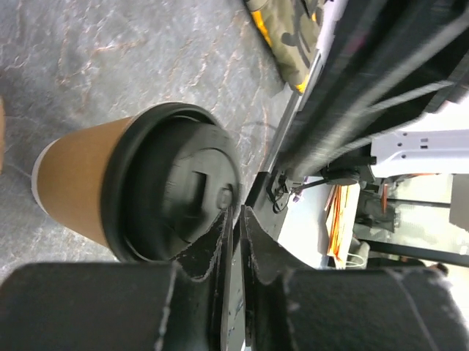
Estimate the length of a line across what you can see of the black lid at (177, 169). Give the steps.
Physical size: about 7.3 cm
Endpoints: (105, 232), (223, 130)
Size in pixels = sqrt((223 - 105)^2 + (232 - 130)^2) = 156 px
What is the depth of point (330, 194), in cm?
81.4
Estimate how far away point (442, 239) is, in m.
3.710
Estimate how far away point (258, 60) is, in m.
0.412
